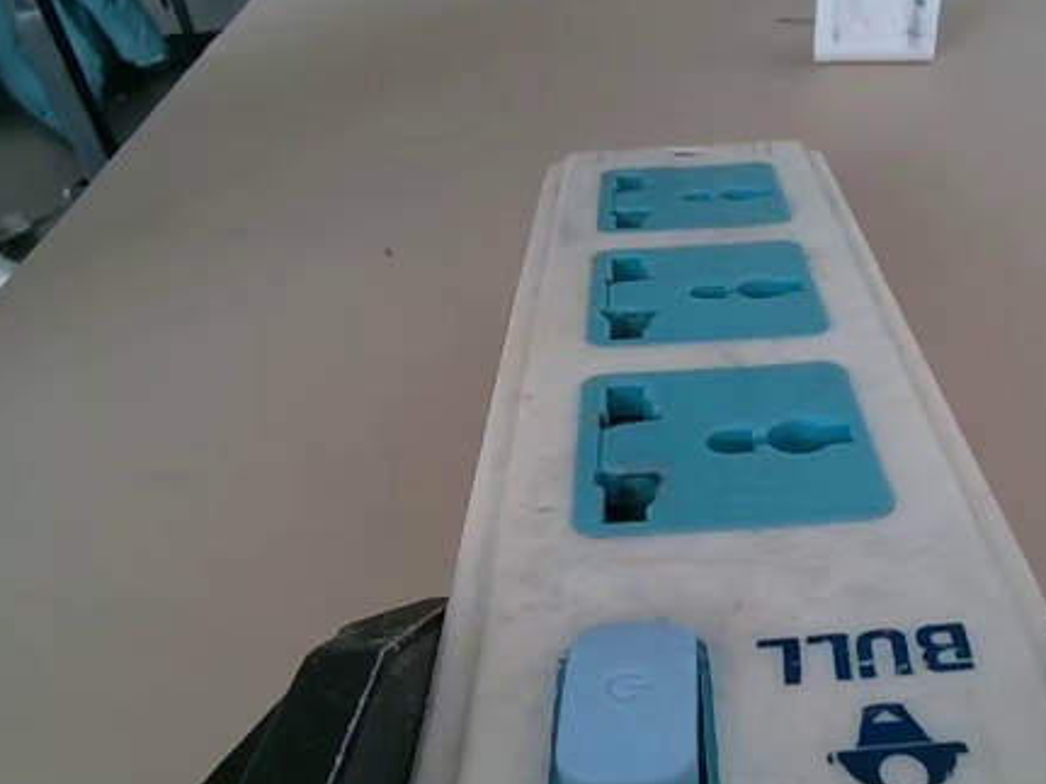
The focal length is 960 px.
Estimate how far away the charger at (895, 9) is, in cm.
34.8
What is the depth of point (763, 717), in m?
0.076
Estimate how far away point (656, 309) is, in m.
0.134
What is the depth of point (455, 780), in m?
0.074
